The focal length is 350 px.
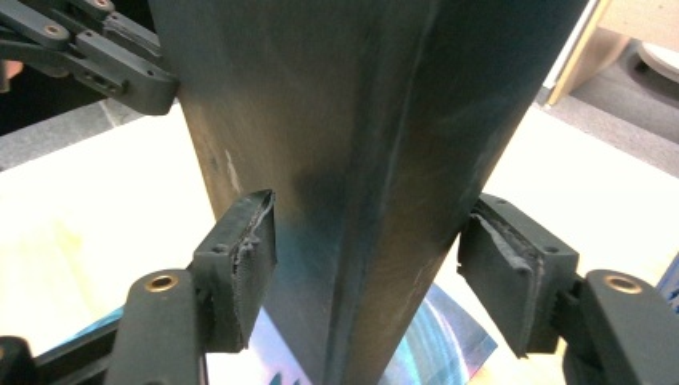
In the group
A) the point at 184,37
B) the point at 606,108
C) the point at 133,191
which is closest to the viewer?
the point at 184,37

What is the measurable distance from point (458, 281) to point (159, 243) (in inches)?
9.63

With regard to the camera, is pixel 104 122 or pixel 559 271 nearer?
pixel 559 271

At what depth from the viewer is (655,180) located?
1.091 feet

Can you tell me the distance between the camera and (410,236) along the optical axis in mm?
73

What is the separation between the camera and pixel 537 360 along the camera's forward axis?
22.8 cm

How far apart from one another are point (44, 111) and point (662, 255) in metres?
1.555

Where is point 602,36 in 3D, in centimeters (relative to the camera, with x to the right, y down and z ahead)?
(97.7, -57.6, 127.4)

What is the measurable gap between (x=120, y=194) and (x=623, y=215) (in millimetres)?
457

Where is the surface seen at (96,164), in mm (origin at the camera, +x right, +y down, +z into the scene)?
(-246, -28, 351)

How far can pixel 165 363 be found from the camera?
4.6cm

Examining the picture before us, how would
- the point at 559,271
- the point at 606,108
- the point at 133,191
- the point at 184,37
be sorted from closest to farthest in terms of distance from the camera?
the point at 559,271 → the point at 184,37 → the point at 133,191 → the point at 606,108

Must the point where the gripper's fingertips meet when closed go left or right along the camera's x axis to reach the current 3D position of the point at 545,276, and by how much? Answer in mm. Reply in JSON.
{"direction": "right", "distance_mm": 31}

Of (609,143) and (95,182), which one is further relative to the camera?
(609,143)

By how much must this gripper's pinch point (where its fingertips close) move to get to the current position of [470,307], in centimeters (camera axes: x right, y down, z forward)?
(8.7, 7.7, 14.0)

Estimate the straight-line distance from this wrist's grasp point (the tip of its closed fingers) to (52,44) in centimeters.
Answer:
13.8

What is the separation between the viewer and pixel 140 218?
30.6cm

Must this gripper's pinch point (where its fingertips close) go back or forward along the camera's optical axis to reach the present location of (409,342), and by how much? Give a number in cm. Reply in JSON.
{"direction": "forward", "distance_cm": 9.4}

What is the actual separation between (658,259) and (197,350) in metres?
0.360

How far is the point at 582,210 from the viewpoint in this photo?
0.309 m

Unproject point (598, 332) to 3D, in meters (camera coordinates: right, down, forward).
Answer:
(0.041, 0.022, 0.055)

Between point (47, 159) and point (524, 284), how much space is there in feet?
1.465

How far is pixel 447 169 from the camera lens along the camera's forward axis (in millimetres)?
62

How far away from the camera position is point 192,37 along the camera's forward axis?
129 millimetres

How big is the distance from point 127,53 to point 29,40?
0.032 meters

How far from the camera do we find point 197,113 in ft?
0.543

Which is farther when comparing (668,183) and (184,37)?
(668,183)
